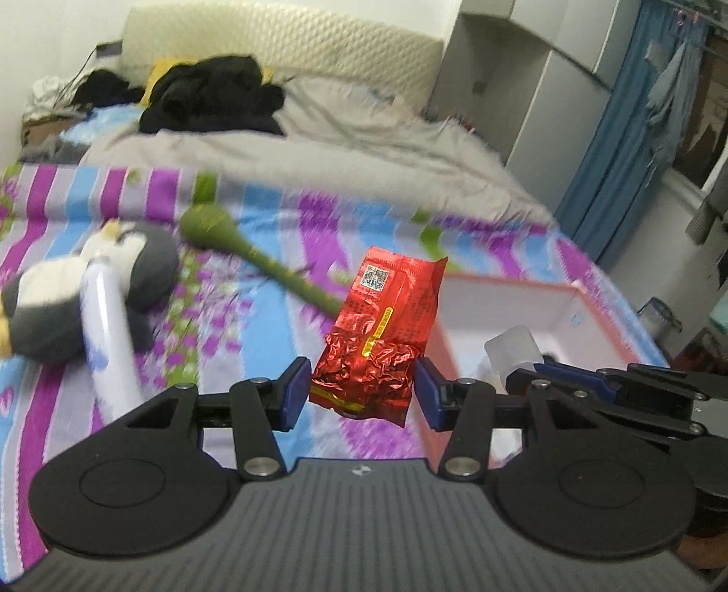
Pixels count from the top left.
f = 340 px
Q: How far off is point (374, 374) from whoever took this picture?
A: The camera is separated from point (374, 374) by 152 mm.
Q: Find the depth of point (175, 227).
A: From where the picture was taken, point (175, 227) is about 579 mm away.
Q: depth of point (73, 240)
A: In this image, the depth of point (73, 240) is roughly 475 mm.
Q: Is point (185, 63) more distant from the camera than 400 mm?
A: yes
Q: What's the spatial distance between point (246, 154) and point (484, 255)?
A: Going straight from point (246, 154) to point (484, 255) covers 588 mm.
